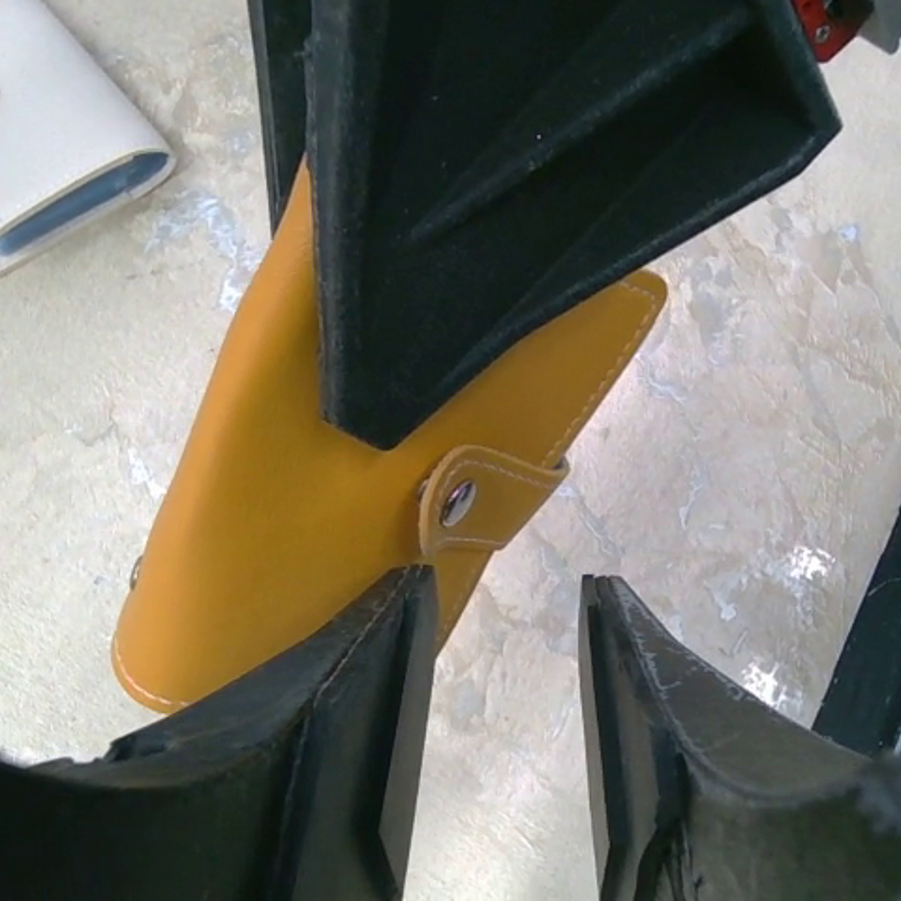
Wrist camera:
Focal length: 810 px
(1) Measure the sideways offset of the white wallet from the jaws. [mm]
Solution: 179 millimetres to the left.
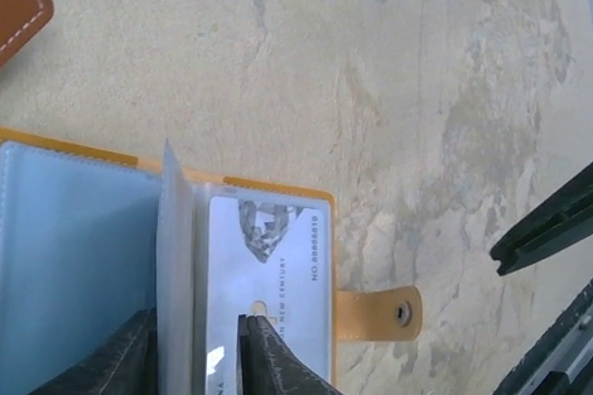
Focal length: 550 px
(2) Measure the sideways offset of the whitish VIP card from the jaws. [mm]
Solution: 22 millimetres to the right.
